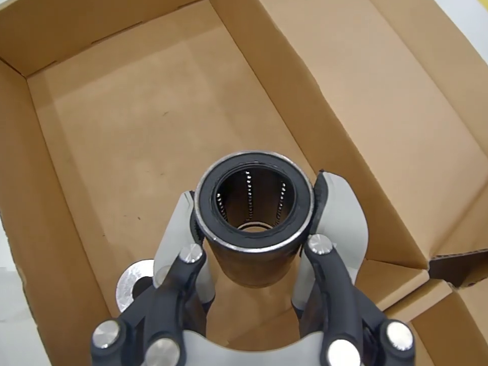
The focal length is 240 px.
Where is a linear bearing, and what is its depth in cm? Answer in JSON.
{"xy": [253, 248], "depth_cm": 9.5}
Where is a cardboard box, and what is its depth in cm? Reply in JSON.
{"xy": [152, 112], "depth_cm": 22.1}
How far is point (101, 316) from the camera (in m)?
0.174
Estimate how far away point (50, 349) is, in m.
0.123
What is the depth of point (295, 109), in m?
0.195
